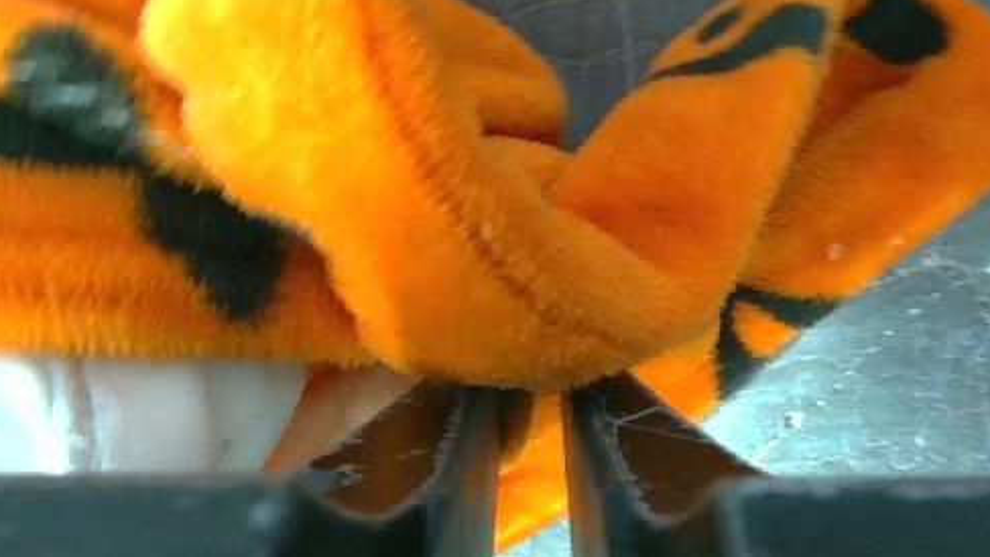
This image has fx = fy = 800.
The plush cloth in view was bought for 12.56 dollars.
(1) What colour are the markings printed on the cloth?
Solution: The markings on the cloth are black.
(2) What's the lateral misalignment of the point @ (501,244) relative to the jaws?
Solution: 0.4 cm left
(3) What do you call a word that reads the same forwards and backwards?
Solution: A word that reads the same in both directions is called a palindrome.
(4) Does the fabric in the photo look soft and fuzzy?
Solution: Yes, it looks fuzzy.
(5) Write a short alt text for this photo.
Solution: A robot gripper's jaws meet a bunched-up piece of plush patterned cloth on a scuffed surface.
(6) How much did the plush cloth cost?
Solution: 12.56 dollars
